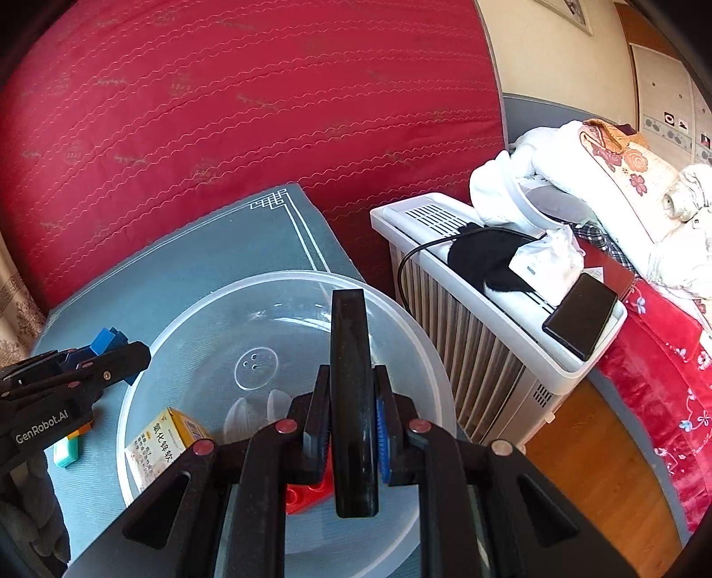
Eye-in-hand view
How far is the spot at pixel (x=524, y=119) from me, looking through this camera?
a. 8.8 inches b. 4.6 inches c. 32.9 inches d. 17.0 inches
c. 32.9 inches
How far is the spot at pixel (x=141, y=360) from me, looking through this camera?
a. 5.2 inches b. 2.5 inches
a. 5.2 inches
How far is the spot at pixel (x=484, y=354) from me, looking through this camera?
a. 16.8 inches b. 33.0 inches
a. 16.8 inches
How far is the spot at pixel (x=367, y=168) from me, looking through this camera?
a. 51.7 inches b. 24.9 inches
b. 24.9 inches
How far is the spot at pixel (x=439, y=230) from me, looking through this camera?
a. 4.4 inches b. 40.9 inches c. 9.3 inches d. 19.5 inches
d. 19.5 inches
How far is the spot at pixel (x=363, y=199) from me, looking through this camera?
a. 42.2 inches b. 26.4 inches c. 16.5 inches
b. 26.4 inches
